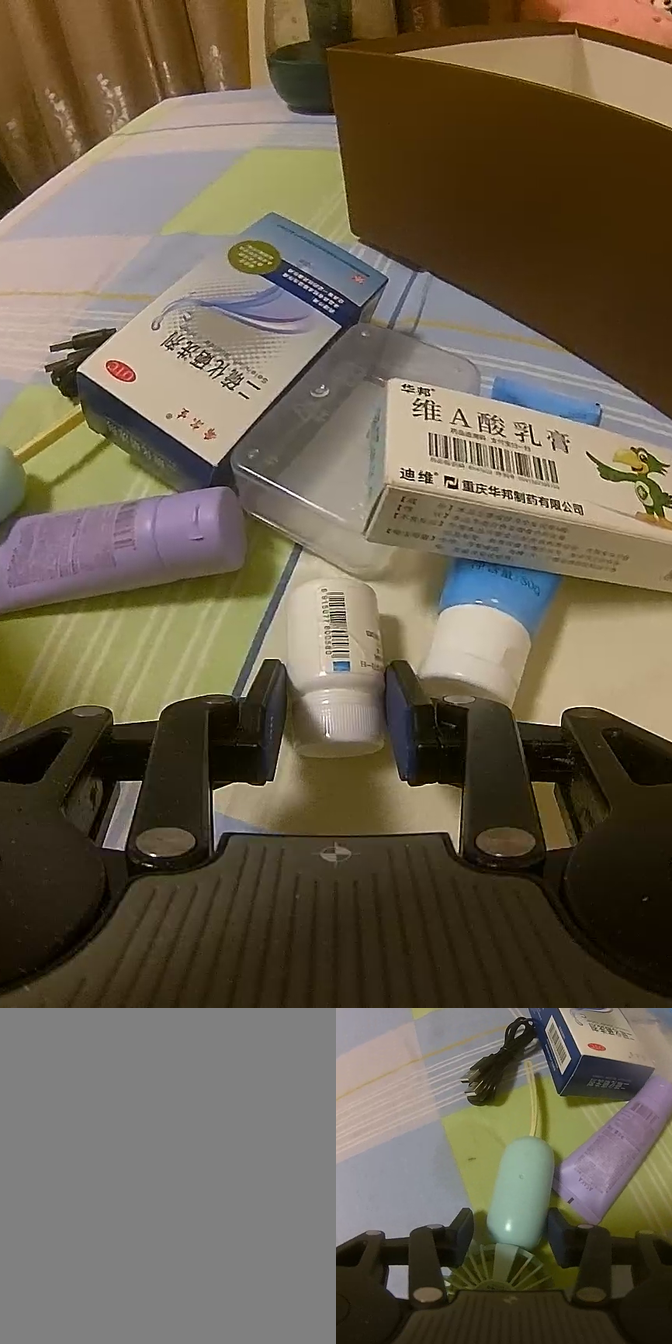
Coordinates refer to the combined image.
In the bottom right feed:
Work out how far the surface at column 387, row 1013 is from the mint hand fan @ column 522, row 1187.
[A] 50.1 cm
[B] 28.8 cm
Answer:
[B]
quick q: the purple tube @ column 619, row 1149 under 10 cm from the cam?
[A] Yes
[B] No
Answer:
[B]
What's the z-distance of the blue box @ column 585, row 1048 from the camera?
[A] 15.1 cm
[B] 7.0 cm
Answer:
[A]
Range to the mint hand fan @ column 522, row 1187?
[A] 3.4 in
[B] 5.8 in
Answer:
[B]
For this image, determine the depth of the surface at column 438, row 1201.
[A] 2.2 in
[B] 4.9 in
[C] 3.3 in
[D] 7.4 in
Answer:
[D]
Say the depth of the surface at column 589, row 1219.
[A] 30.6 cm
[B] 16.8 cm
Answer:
[B]
